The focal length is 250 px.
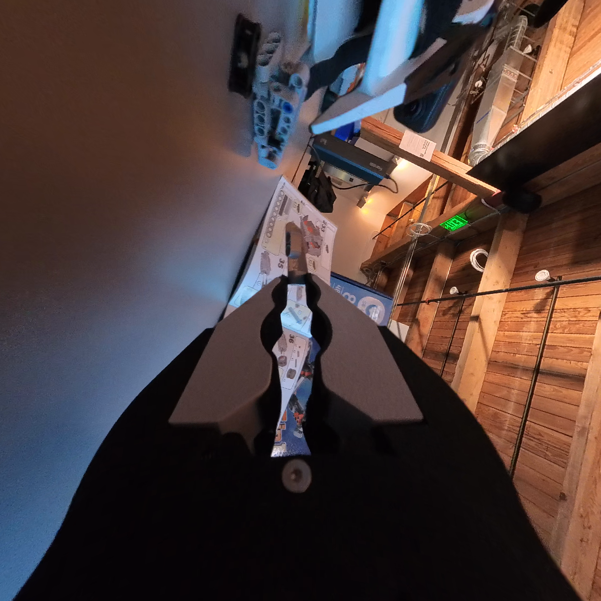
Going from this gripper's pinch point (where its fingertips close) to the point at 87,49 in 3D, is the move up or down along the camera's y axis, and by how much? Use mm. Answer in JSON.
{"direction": "up", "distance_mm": 35}

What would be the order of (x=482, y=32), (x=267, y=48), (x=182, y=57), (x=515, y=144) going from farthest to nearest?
(x=515, y=144), (x=482, y=32), (x=267, y=48), (x=182, y=57)

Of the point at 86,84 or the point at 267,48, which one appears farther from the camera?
the point at 267,48

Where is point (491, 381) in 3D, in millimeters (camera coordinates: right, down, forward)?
(2233, 940, 2941)

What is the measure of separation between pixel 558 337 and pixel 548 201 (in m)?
1.766

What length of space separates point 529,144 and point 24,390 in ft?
12.319

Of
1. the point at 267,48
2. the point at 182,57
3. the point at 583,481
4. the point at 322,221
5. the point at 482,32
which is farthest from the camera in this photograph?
the point at 583,481

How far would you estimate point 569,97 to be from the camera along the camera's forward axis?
2.057 metres

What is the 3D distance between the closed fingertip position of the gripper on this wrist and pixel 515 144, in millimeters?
3624

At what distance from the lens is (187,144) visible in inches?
3.64

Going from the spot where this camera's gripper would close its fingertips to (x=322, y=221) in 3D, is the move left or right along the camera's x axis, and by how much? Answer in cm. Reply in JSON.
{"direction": "right", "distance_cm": 3.5}

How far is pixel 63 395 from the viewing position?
80 mm

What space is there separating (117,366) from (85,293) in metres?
0.048

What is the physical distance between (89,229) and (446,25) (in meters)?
0.220

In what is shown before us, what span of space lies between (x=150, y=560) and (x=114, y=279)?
0.243 ft

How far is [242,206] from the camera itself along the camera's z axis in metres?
0.202

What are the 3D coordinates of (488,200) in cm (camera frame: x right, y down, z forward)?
(251.6, -133.6, 336.9)

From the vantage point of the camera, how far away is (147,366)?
0.139m

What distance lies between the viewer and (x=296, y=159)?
1.339 feet

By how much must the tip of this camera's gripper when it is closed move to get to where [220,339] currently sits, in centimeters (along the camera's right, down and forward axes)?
(-2.7, 2.7, -6.3)

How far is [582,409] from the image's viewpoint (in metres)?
1.881

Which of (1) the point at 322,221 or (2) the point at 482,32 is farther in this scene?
(1) the point at 322,221

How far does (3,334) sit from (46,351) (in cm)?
1.5

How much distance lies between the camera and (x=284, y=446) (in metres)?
0.329

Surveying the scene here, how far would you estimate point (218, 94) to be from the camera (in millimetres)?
100

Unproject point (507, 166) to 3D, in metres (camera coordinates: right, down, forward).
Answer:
(2.321, -1.506, 2.831)

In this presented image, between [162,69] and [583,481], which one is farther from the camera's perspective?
[583,481]
